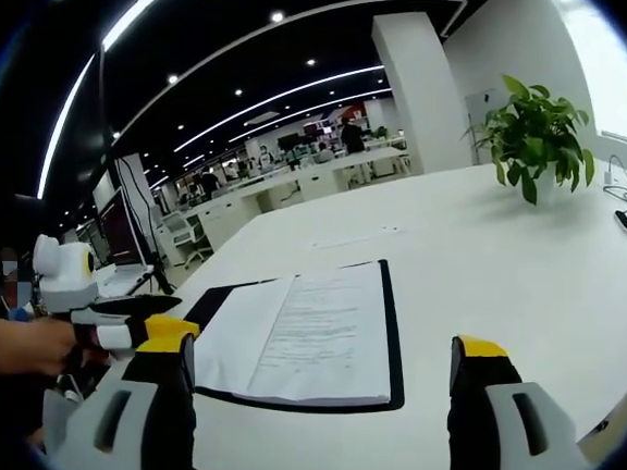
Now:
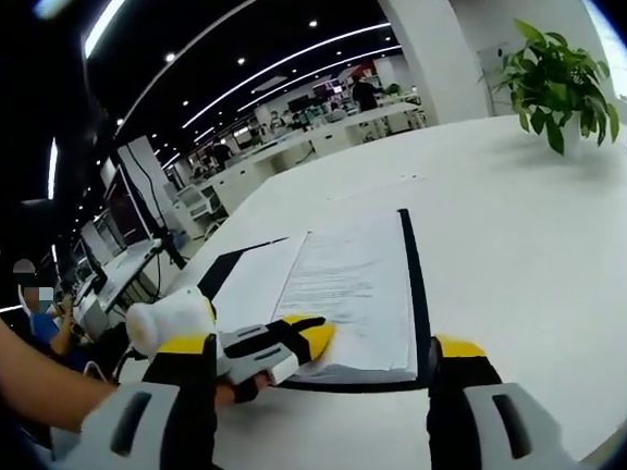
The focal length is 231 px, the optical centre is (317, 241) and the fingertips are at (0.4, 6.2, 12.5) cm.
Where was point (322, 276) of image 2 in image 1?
[309, 317]
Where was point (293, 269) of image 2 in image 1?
[282, 309]
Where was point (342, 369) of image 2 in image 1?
[325, 395]
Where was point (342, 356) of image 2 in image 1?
[326, 385]
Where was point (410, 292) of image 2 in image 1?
[386, 334]
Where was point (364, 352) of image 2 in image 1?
[346, 381]
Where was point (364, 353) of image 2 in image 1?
[346, 382]
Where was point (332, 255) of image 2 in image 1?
[318, 298]
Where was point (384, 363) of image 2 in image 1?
[363, 390]
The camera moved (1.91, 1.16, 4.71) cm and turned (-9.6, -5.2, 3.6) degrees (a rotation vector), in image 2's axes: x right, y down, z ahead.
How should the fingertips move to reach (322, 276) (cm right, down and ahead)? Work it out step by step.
Match in image 1: (309, 317)
Lens distortion: small
Without the rotation = (309, 317) rotated by (9.6, 5.2, -3.6) degrees = (333, 276)
Parallax in x = 333 - 322 = 11 px
Pixels from centre = 333 - 317 = 16 px
Depth = (focal length * move right - pixels from centre * move ahead) / parallax = (231 * 1.91 - 16 * 4.71) / 11 = (441.21 - 75.36) / 11 = 365.85 / 11 = 33.3 cm
Right of the camera: about 0.7 cm
Down from the camera: about 5.2 cm
From the fingertips = (right, down, depth) - fingertips = (0.7, 5.2, 33.3) - (0.4, 6.2, 12.5) = (0.3, -1.0, 20.8) cm
Is that point where the fingertips would close? no
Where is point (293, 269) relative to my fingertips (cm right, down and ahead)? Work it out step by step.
Match in image 1: (282, 309)
Lens distortion: too large to triangulate
Depth by eye: about 37.9 cm
Right of the camera: about -4.1 cm
Down from the camera: about 4.7 cm
From the fingertips = (right, down, depth) - fingertips = (-4.1, 4.7, 37.9) - (0.4, 6.2, 12.5) = (-4.5, -1.5, 25.4) cm
Is that point where the fingertips would close? no
